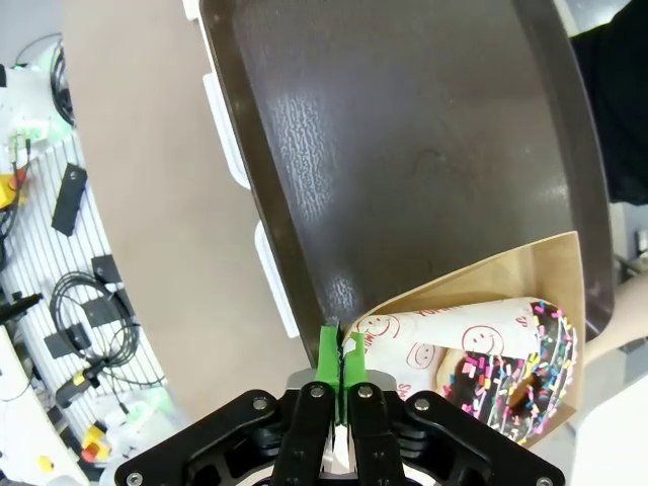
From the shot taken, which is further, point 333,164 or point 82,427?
point 82,427

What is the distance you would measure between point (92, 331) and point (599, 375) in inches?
81.17

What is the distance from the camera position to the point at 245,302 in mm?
532

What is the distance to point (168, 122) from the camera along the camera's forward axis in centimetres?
48.2

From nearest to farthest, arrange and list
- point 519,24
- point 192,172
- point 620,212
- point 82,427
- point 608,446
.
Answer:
point 519,24 → point 192,172 → point 608,446 → point 82,427 → point 620,212

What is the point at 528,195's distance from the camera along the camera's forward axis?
290 millimetres

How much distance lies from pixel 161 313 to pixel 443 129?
0.485 metres

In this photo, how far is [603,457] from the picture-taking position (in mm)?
637

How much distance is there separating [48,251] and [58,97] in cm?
34.7

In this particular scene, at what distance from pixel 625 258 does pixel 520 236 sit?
69.50 inches

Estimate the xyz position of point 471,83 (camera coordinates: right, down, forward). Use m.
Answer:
(0.123, -0.141, 0.269)

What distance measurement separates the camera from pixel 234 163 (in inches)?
18.58

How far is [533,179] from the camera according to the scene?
0.943 feet

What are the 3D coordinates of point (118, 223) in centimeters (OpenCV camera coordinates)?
(-32.2, -4.5, 51.4)

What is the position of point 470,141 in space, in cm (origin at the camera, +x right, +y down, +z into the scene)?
(12.0, -9.1, 27.8)

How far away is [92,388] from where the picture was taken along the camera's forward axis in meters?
0.729

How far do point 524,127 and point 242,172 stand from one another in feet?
1.138

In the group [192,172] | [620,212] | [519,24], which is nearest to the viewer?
[519,24]

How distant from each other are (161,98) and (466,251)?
0.463m

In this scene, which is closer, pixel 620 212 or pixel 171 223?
pixel 171 223

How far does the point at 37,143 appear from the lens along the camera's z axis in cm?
60.5

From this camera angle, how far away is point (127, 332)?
0.696 meters

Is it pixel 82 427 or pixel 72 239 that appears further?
pixel 82 427
